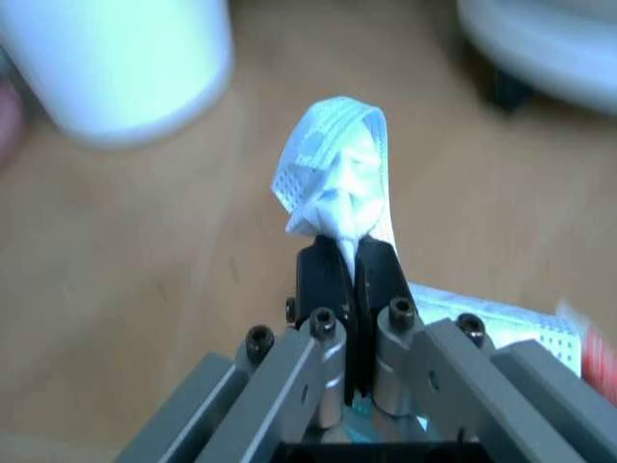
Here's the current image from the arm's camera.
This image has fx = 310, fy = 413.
From the look of it, the point at (606, 230) is 37.9 cm from the camera.
From the lens, the floor seen at (125, 288) is about 38.3 cm away.
Relative to the camera, the blue-white wrapper seen at (337, 183) sits at a depth of 11.8 cm.
